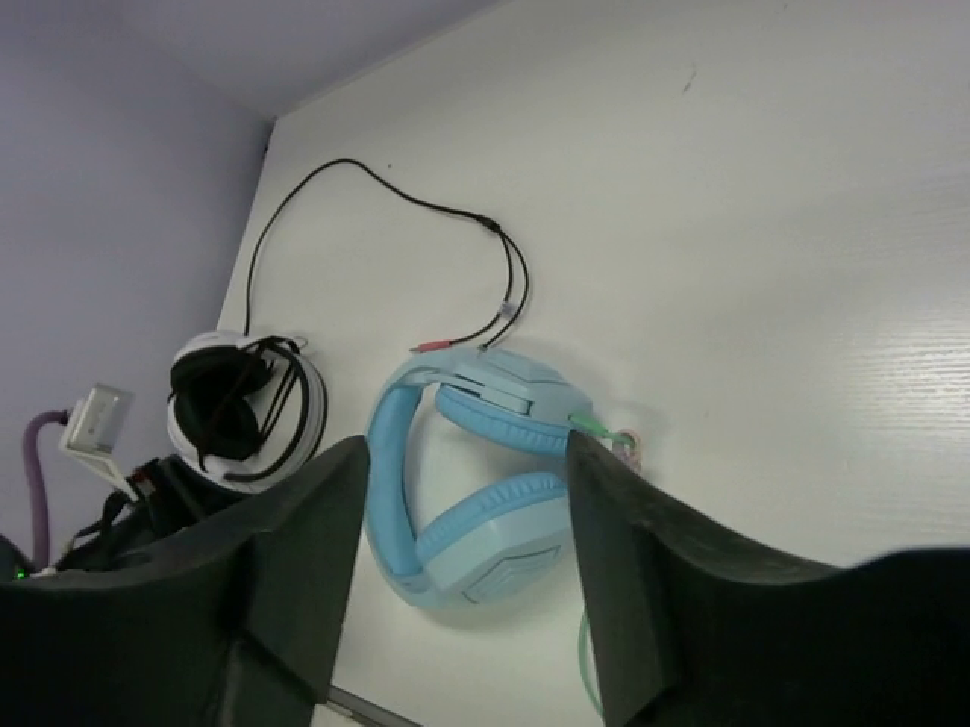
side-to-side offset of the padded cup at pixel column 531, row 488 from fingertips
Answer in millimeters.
right by 32
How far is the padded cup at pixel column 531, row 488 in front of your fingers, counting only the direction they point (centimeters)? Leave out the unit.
9
